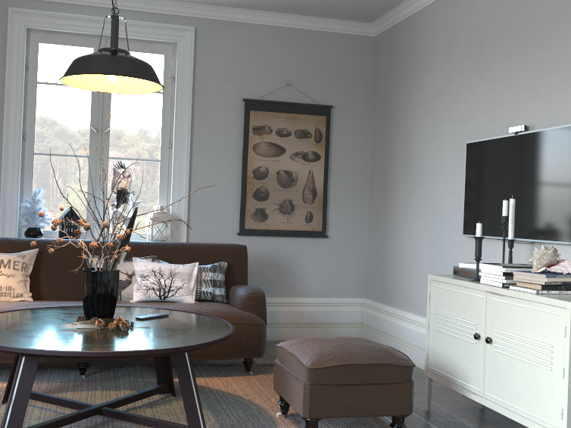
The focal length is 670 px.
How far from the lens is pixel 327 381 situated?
3.03m

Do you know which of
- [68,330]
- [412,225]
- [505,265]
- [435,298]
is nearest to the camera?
[68,330]

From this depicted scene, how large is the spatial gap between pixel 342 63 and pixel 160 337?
356 cm

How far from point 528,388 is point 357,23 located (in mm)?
3742

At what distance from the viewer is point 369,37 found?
590 centimetres

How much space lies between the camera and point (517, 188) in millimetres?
3848

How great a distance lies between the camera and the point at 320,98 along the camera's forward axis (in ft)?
18.9

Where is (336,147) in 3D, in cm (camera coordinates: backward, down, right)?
(-582, -58, 44)

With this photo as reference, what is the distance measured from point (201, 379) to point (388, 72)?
2.99 metres

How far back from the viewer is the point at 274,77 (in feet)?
18.6

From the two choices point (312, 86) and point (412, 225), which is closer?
point (412, 225)

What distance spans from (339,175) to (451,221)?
1456mm

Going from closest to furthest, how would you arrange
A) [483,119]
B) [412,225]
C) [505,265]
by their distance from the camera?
1. [505,265]
2. [483,119]
3. [412,225]

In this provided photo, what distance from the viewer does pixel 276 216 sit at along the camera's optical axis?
5.64 metres

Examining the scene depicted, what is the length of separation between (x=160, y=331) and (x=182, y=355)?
190 millimetres

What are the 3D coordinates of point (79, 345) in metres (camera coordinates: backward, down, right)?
(-2.75, 0.54, -0.85)

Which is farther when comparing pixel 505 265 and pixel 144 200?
pixel 144 200

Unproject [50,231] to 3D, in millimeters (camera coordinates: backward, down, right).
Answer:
(-5193, 140, -1844)

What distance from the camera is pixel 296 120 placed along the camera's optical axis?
5.67 metres

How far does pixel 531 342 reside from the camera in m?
2.93

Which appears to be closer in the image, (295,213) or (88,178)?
(88,178)

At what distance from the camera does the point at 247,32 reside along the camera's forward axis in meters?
5.59

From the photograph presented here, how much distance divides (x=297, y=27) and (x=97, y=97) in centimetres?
178
